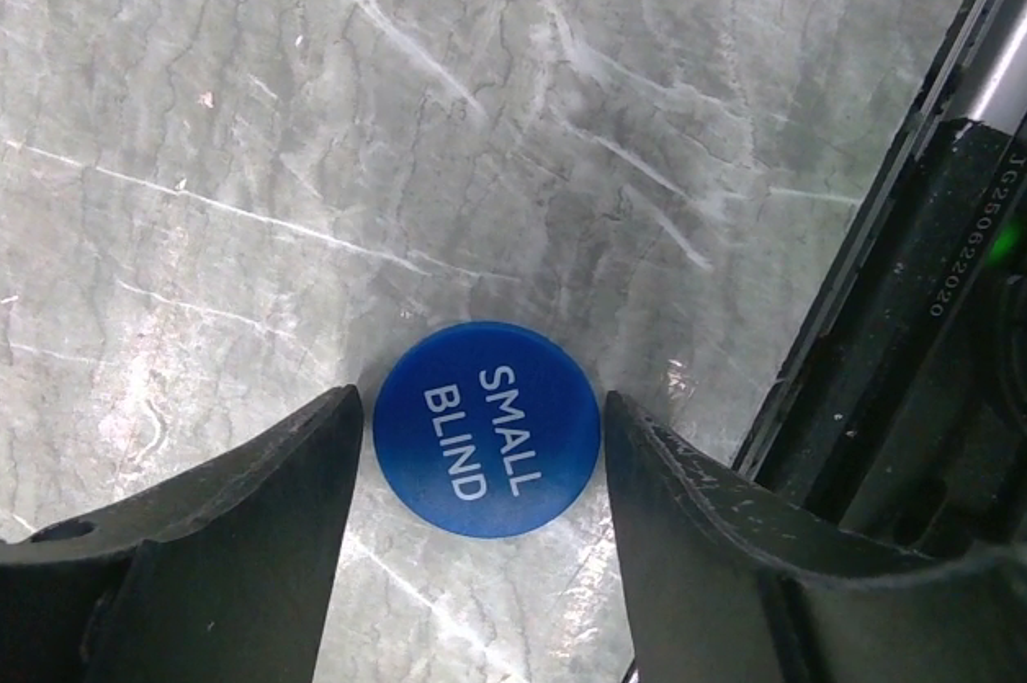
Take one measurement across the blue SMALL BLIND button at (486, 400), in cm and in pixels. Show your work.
Actual size ≈ 4.5 cm
Endpoints: (486, 322), (486, 536)
Size in the image = 536 - 322 = 214 px
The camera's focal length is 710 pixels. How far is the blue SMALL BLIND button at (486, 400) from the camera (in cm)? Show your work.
Distance from the camera = focal length * actual size / size in the image = 710 * 4.5 / 214 = 14.9 cm
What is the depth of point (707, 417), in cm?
15.3
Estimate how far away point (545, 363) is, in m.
0.145
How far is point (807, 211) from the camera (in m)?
0.142
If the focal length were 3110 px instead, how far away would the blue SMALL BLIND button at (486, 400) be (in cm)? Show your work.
Distance from the camera = focal length * actual size / size in the image = 3110 * 4.5 / 214 = 65.4 cm
